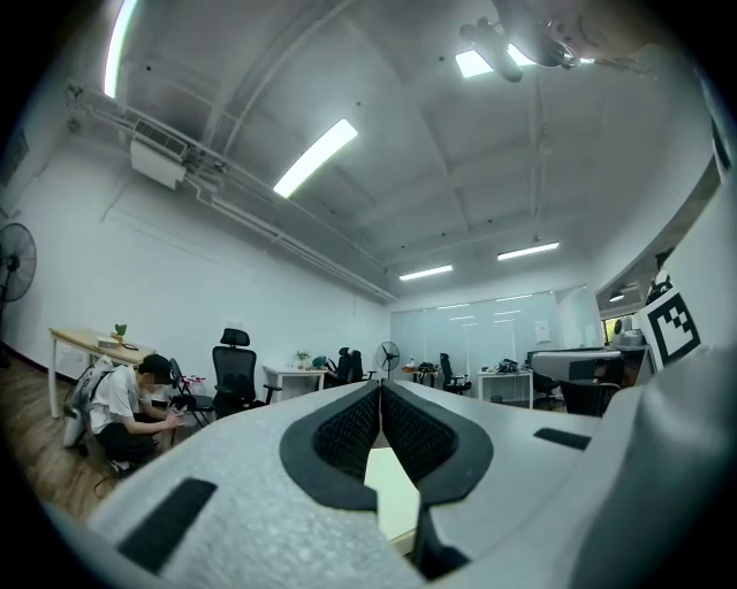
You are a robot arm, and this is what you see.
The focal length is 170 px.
Between point (251, 287) and point (525, 362), the one more in the foreground is point (251, 287).
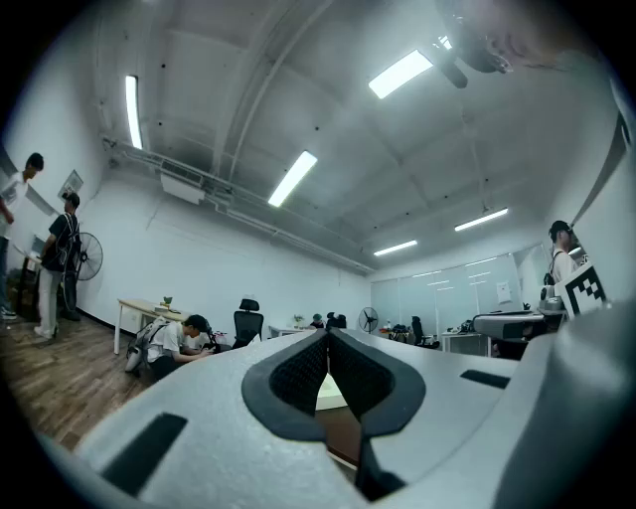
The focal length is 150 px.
Between point (196, 196) and point (388, 231), the one more in the foreground is point (196, 196).
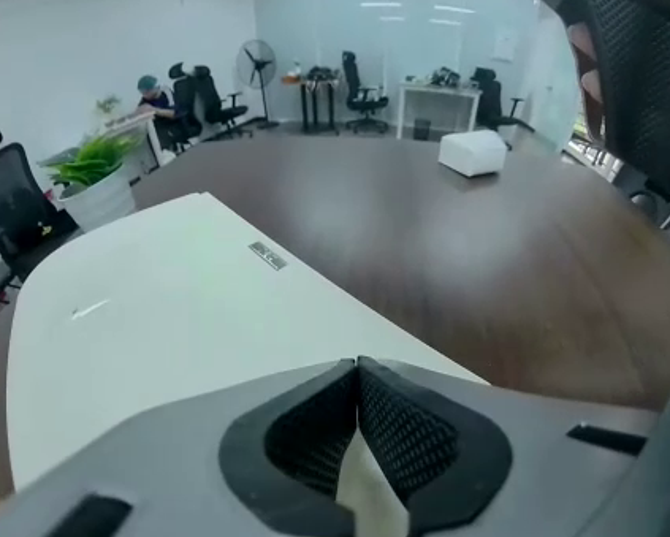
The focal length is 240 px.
Between point (441, 125) and point (173, 162), the one more in the foreground is point (173, 162).
